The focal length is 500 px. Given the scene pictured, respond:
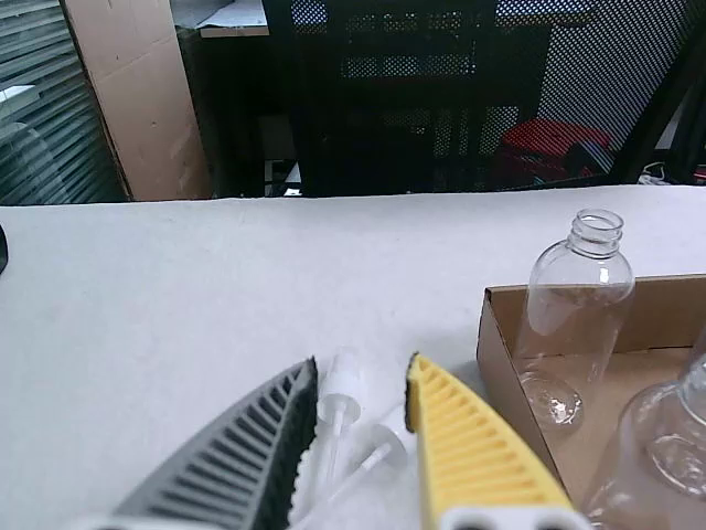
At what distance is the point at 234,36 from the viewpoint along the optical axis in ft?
5.537

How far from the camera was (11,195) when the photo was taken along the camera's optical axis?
92.1 cm

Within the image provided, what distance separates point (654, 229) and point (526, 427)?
276mm

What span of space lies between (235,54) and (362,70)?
1.326m

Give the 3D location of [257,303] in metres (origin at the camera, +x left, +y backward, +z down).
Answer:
(0.072, -0.371, 0.027)

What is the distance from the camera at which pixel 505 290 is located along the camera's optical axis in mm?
279

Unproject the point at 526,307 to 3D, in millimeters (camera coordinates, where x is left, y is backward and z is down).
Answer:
(-83, -241, 20)

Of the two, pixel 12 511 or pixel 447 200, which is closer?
pixel 12 511

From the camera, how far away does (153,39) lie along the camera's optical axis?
1198 millimetres

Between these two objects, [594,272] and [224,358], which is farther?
[224,358]

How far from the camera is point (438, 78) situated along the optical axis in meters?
0.577

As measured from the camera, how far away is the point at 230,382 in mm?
311

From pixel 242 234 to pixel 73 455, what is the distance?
0.227 metres

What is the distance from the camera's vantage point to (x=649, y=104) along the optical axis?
0.581m

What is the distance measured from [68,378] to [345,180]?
0.451 metres

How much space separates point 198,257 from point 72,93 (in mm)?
811

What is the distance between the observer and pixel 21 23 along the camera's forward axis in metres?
0.869

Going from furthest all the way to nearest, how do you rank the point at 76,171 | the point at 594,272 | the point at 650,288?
the point at 76,171 → the point at 650,288 → the point at 594,272

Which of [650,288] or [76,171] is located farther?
[76,171]

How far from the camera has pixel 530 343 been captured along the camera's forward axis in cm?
24.4

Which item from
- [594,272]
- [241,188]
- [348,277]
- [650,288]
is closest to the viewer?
[594,272]

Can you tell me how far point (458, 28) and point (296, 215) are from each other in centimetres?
27.7

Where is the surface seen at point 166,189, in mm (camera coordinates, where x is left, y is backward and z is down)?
(487, -1294, -201)
